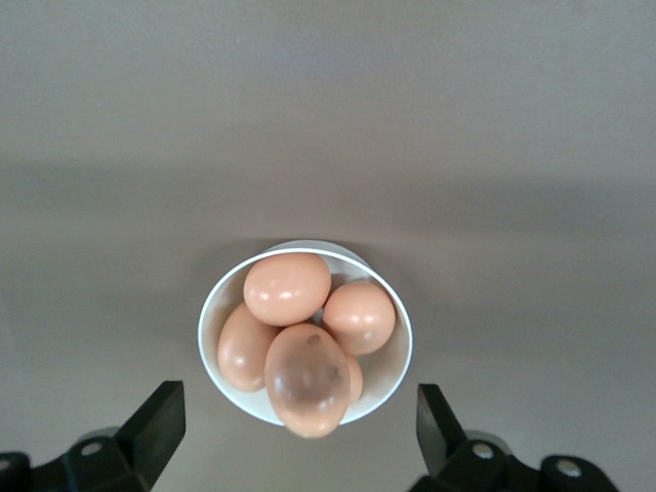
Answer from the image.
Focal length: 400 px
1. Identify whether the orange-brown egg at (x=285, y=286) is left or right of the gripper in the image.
left
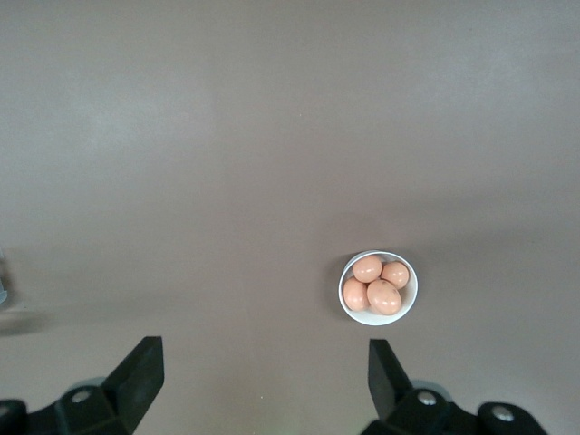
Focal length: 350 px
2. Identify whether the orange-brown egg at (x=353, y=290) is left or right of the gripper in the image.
right
